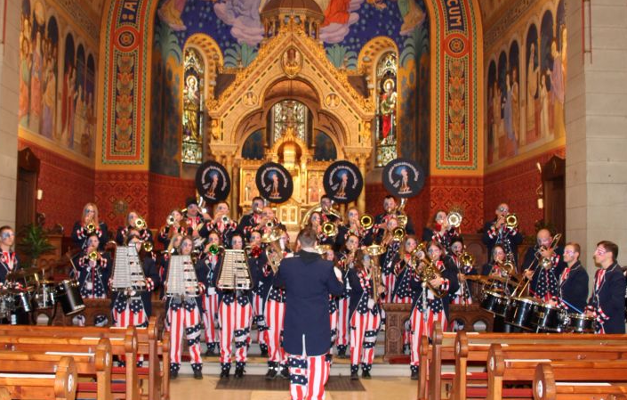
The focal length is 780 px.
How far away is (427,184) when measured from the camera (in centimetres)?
2062

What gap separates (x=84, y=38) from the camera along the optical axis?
61.5 feet

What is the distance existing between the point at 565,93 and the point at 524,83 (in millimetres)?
3589

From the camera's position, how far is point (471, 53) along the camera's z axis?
67.5 ft

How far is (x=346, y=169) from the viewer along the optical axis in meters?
14.9

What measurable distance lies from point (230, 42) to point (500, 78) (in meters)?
8.41

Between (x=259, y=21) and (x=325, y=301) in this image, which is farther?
(x=259, y=21)

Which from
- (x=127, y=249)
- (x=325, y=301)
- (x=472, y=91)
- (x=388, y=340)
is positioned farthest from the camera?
(x=472, y=91)

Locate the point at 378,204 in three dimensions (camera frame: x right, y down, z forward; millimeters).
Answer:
(1903, 128, 22882)

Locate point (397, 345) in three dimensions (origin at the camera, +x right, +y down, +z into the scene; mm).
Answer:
(1220, 2115, 11452)

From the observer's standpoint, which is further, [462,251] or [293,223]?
[293,223]

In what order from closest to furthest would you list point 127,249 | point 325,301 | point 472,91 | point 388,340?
point 325,301 < point 127,249 < point 388,340 < point 472,91

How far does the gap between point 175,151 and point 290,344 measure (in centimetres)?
1504

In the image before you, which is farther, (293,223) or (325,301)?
(293,223)

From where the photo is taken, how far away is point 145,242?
434 inches

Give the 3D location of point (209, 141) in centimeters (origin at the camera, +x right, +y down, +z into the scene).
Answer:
(-304, -172, 2271)

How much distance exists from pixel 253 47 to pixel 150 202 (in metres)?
6.20

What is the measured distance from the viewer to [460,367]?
21.1ft

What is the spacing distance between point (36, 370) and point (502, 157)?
1529cm

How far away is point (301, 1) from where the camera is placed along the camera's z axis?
2142cm

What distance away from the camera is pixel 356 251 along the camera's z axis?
1051 centimetres

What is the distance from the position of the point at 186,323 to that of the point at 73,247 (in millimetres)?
8209

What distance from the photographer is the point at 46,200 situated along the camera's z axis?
52.2ft
